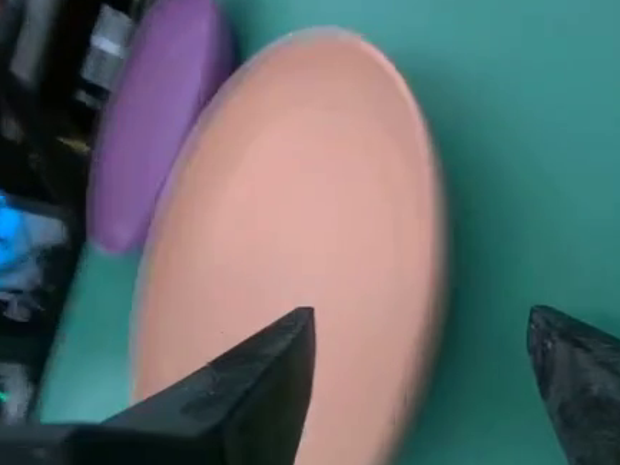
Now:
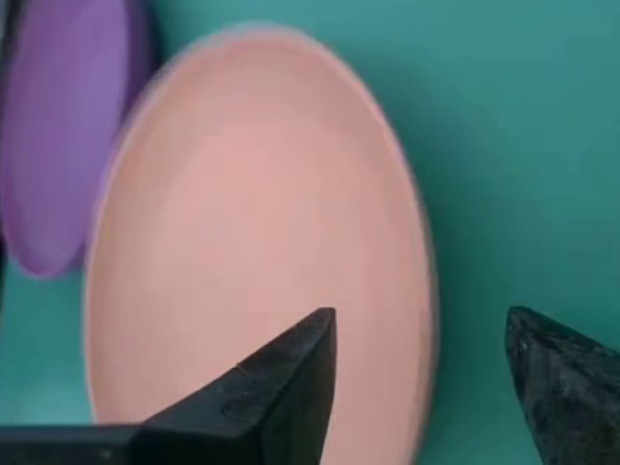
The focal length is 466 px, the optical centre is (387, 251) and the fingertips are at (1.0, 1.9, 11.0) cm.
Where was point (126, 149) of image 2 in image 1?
[193, 140]
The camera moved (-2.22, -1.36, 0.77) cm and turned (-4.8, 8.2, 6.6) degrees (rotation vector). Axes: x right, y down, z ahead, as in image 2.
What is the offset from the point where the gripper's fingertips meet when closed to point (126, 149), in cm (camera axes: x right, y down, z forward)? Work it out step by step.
Match in image 1: (193, 140)
Lens distortion: small
Without the rotation = (193, 140) rotated by (4.8, -8.2, -6.6) degrees = (88, 117)
Disparity in x = 88 − 126 = -38 px
Pixels from centre = 88 − 387 = -299 px
Depth = (focal length × move right − pixels from centre × move ahead) / disparity = (466 × (-2.22) − (-299) × 0.77) / (-38) = (-1034.52 − (-230.23)) / (-38) = -804.29 / (-38) = 21.2 cm
Right of the camera ≈ -12.1 cm
Down from the camera ≈ -4.7 cm
Offset = (right, down, depth) − fingertips = (-12.1, -4.7, 21.2) − (1.0, 1.9, 11.0) = (-13.1, -6.6, 10.2) cm
If I closed now, would that point be between the fingertips? no
